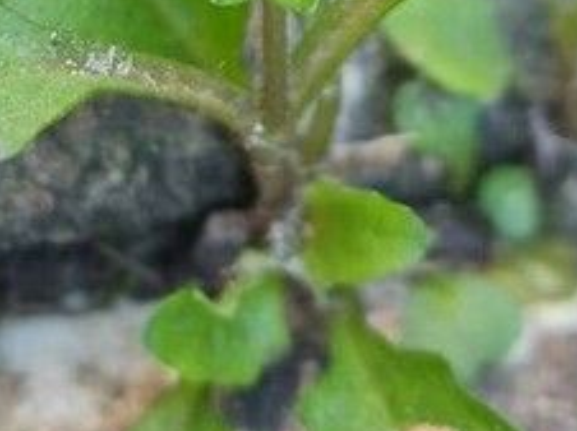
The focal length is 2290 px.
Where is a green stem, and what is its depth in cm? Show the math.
Location: (167, 85)
Edge pixels: (62, 47), (256, 121)
Size in the image = sqrt((256 - 62)^2 + (121 - 47)^2) = 208 px
Actual size: about 1.3 cm
Depth = focal length * actual size / size in the image = 2290 * 1.3 / 208 = 14.3 cm
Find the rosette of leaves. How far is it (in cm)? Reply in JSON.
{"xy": [177, 16], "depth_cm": 15.4}
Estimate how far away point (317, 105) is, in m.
0.157
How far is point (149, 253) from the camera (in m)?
0.165
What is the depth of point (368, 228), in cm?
14.9
